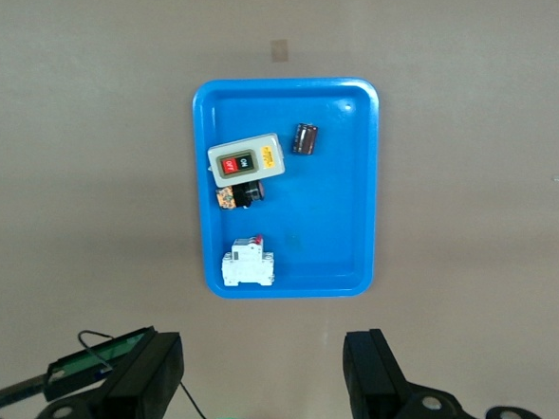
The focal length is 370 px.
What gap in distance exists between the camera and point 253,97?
0.541m

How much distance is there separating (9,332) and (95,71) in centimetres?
47.4

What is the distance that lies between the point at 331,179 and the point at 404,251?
170 millimetres

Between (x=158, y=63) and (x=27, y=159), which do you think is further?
(x=27, y=159)

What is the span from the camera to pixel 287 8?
0.515m

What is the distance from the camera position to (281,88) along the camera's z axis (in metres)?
0.521

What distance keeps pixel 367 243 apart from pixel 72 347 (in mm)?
543

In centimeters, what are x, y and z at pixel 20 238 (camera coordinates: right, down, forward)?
(-42.3, 4.7, 60.3)

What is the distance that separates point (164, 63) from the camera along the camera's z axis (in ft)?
1.759

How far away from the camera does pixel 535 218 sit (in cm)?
57.6

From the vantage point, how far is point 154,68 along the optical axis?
1.766 feet

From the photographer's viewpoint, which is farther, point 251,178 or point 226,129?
point 226,129

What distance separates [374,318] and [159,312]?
1.202ft

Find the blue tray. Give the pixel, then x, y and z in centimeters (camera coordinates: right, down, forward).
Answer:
(354, 189), at (11.7, -3.2, 57.2)

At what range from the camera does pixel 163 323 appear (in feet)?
2.082

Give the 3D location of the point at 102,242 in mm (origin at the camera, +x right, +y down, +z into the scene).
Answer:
(-289, 53, 602)

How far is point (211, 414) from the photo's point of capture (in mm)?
677
